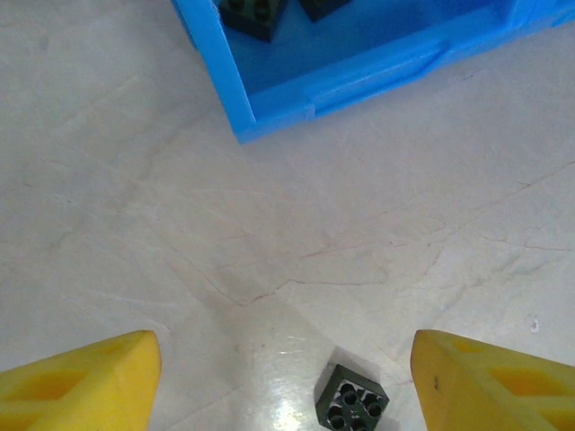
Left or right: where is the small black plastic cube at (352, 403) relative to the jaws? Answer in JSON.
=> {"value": "right"}
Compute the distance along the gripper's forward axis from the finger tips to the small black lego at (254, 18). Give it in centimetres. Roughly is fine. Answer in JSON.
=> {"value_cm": 16}
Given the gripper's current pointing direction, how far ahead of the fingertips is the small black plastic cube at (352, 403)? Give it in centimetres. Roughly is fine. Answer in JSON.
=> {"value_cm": 7}
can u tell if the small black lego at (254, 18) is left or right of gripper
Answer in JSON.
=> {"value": "left"}
